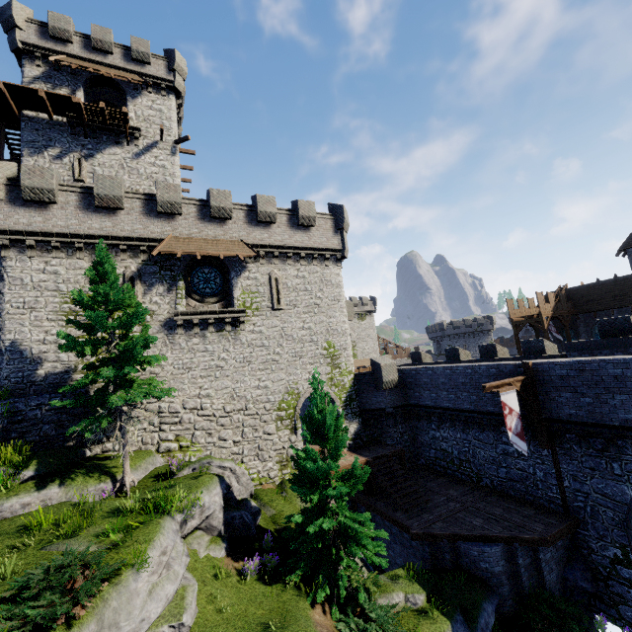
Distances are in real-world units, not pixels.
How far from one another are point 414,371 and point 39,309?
72.5 feet

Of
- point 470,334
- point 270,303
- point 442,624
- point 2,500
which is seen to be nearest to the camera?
point 442,624

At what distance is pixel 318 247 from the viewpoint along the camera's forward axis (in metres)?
23.0

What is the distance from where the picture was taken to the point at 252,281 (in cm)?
2088

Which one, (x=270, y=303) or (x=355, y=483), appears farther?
(x=270, y=303)

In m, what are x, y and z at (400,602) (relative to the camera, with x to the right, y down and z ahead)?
(2.98, 10.12, 11.15)

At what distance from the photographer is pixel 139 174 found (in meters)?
24.2

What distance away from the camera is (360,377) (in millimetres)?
22891

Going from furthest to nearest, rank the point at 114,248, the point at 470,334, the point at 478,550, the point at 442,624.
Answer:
the point at 470,334 → the point at 114,248 → the point at 478,550 → the point at 442,624

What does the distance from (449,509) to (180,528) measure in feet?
42.6

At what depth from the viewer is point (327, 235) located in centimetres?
2362

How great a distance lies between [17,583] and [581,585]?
19.8m

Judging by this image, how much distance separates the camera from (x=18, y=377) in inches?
591

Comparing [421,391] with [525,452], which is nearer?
[525,452]

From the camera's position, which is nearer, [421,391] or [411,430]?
[421,391]

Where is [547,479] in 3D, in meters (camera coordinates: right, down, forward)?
(11.13, 7.85, 15.19)

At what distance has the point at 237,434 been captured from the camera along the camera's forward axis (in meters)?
18.4

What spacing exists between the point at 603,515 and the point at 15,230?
1176 inches

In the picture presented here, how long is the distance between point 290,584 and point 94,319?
485 inches

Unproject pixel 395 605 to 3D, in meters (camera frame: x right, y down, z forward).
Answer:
(2.66, 9.70, 10.58)

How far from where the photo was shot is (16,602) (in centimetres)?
703

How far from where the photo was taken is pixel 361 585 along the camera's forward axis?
35.7 ft

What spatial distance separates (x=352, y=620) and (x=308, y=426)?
19.8 feet
